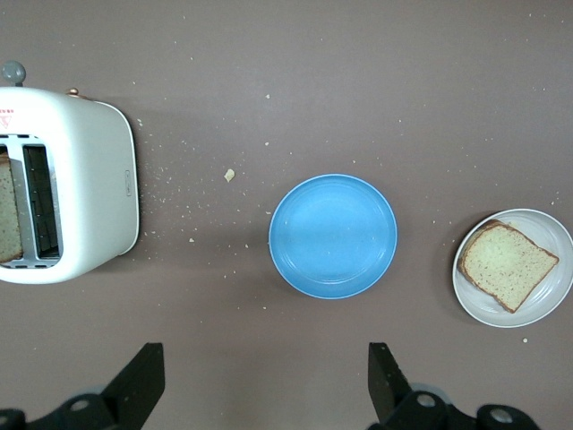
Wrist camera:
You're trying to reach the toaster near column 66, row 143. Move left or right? Left, no doubt.
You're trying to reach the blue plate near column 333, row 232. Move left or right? Right, no doubt.
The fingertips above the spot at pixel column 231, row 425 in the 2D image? Yes.
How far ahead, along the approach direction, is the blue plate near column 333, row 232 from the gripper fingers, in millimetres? Close to 390 mm.
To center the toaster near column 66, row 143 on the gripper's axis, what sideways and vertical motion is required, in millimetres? Move the gripper 231 mm to the left and 125 mm up.
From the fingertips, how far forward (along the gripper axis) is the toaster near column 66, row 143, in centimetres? The toaster near column 66, row 143 is 22.0 cm ahead.
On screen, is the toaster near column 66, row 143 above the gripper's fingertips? Yes.
